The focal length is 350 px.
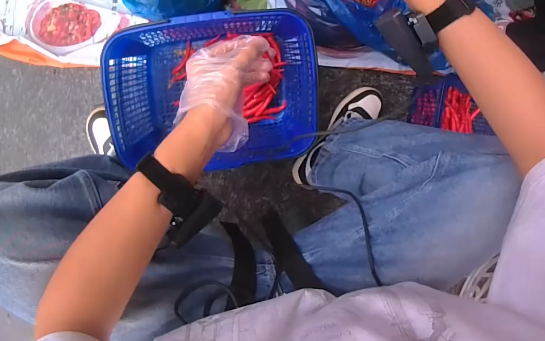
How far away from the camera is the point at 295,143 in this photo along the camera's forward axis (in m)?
0.555

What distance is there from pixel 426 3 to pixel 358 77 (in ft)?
1.722

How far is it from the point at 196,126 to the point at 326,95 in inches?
18.94

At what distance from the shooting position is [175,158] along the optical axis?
0.341 m

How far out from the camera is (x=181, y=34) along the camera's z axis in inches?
22.97

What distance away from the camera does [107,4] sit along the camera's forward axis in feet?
2.078

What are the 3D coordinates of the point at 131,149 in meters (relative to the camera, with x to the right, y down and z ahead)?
(-0.241, -0.035, 0.564)

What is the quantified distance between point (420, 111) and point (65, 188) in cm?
80.5

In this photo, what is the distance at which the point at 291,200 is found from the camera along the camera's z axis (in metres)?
0.822

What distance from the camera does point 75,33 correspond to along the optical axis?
2.054 feet

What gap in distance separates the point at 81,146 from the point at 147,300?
18.64 inches

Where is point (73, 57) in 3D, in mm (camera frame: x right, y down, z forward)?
(-434, -236, 637)

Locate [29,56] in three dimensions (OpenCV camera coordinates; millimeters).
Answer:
(-542, -242, 605)

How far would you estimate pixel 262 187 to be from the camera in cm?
80.3

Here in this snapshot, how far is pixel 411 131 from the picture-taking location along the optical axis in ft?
1.870

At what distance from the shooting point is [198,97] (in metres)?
0.372
